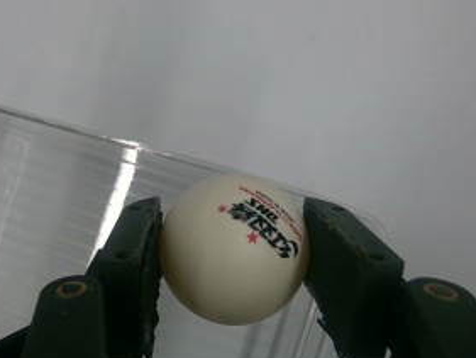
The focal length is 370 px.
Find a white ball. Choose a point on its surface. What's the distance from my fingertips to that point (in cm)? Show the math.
Where the fingertips would meet: pixel (231, 228), depth ~ 11.4 cm
White ball: pixel (234, 248), depth ~ 7.1 cm
Forward = object depth - fingertip depth = 7.1 - 11.4 = -4.3 cm
Right of the fingertips ~ -0.3 cm
Down from the fingertips ~ 0.1 cm
Straight-line distance = sqrt(forward**2 + right**2 + down**2) = sqrt((-4.3)**2 + (-0.3)**2 + 0.1**2) = 4.3 cm
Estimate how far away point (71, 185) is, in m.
0.249
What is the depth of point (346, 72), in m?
0.224
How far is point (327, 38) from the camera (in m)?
0.226
